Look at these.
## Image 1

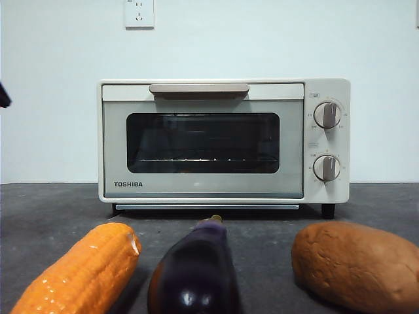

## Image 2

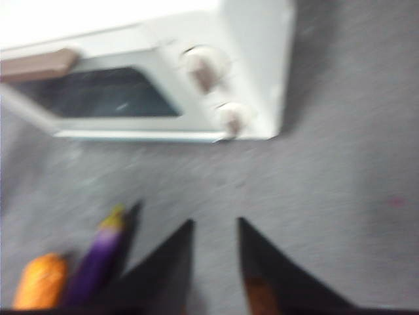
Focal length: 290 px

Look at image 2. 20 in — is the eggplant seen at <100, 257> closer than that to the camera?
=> yes
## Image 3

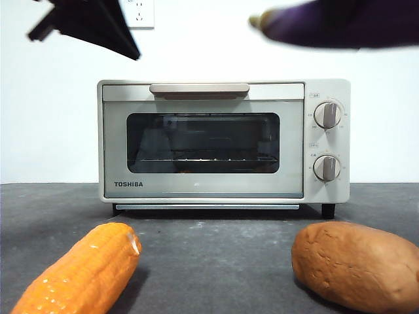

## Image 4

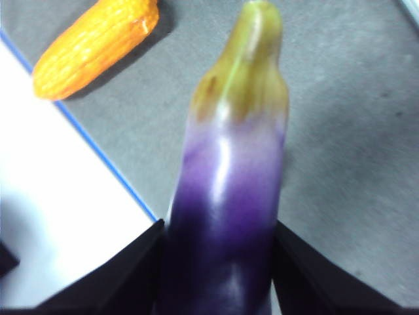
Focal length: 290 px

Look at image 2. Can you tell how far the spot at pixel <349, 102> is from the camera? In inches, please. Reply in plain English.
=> Looks like 13.8 in.
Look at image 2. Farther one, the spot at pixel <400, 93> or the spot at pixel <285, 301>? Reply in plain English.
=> I'd go with the spot at pixel <400, 93>.
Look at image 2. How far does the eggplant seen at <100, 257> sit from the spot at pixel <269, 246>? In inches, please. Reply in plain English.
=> Close to 11.8 in.
